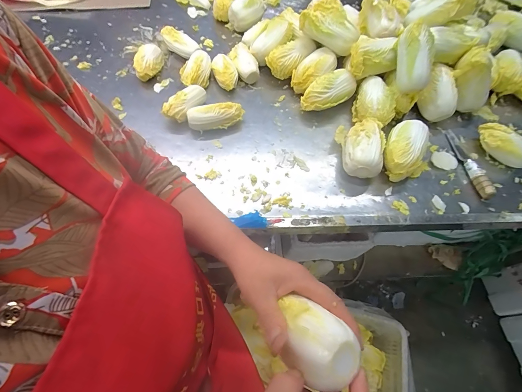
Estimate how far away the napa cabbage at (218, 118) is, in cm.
60.6
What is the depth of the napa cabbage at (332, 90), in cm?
64.7
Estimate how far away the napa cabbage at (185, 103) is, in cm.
61.6
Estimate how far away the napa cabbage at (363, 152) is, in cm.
58.1
